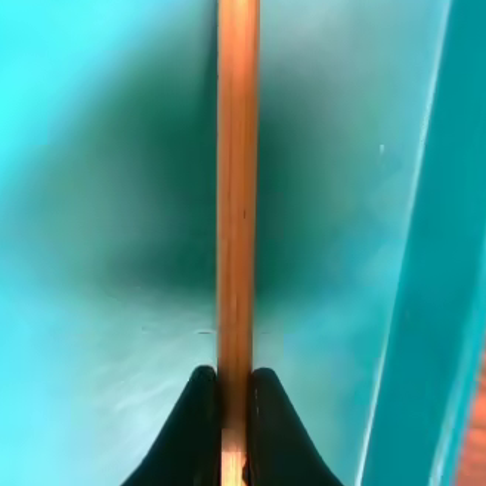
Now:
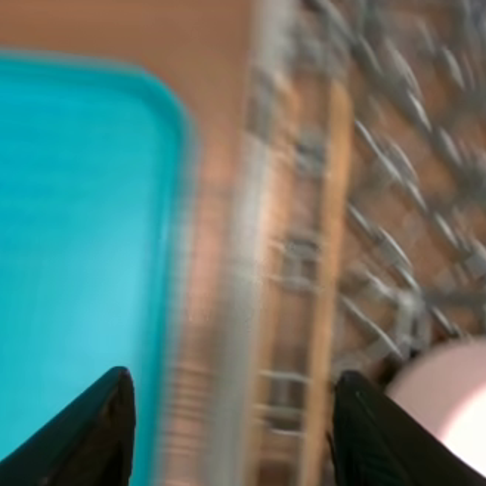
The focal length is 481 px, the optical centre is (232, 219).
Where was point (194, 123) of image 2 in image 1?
out of view
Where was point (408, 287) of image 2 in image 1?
out of view
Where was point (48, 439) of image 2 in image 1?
on the gripper
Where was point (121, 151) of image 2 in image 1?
out of view
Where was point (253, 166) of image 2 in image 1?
out of view
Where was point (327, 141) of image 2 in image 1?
out of view
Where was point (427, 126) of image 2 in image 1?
out of view
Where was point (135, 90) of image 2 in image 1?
out of view
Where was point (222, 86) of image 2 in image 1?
out of view
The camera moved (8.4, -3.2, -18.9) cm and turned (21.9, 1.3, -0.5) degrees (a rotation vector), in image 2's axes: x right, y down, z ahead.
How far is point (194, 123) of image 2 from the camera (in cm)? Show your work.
Match in image 1: out of view, so can't triangulate
Depth ≈ 32.1 cm
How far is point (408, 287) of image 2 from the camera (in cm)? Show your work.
Match in image 1: out of view, so can't triangulate
Depth ≈ 29.0 cm
